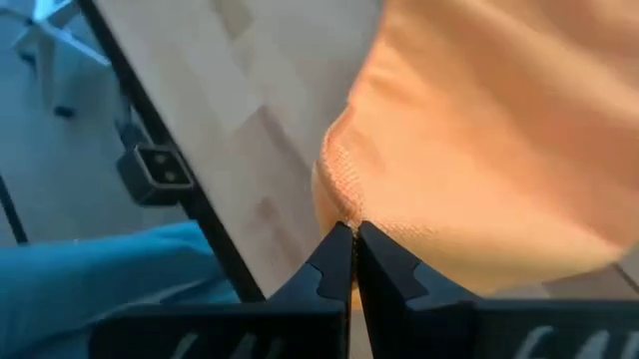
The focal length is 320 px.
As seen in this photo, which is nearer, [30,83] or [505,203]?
[505,203]

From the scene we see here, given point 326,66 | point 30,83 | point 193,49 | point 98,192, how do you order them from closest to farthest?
point 326,66, point 193,49, point 98,192, point 30,83

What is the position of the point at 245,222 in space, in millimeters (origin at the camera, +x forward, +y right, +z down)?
(283, -68, 37)

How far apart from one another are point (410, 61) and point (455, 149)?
71 millimetres

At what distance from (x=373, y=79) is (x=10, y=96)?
2.40 meters

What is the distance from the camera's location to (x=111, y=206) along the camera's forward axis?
149.2 cm

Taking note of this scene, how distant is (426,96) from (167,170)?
218mm

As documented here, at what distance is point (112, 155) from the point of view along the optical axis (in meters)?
1.51

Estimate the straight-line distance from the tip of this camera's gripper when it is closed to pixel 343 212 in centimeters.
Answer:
1.2

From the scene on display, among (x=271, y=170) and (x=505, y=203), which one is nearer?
(x=505, y=203)

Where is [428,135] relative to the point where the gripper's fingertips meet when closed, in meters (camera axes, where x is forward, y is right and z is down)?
(0.109, 0.061, -0.049)

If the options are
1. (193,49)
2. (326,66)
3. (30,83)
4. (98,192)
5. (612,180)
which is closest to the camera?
(612,180)

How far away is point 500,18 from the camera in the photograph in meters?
0.22

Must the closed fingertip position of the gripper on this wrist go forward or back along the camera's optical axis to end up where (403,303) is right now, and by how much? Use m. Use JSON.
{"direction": "back", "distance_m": 0.050}

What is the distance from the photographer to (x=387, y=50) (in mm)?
232

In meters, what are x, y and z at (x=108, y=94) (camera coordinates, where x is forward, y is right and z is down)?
(1.542, -1.033, -0.418)

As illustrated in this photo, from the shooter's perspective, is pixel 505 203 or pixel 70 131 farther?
pixel 70 131

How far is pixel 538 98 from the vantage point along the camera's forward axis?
0.698 ft

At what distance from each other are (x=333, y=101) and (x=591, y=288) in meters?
0.22

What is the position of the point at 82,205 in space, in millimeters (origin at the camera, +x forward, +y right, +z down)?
(1556, -1169, 122)

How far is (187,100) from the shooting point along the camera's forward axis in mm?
312

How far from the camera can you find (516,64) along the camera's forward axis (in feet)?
0.71

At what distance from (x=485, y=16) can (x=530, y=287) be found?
18.6 centimetres

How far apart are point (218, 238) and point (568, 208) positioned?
267mm

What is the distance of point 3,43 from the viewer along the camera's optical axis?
5.790 ft

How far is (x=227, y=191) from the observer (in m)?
0.29

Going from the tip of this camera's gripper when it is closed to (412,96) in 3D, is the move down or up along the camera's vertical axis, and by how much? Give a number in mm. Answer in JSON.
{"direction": "up", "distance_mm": 78}
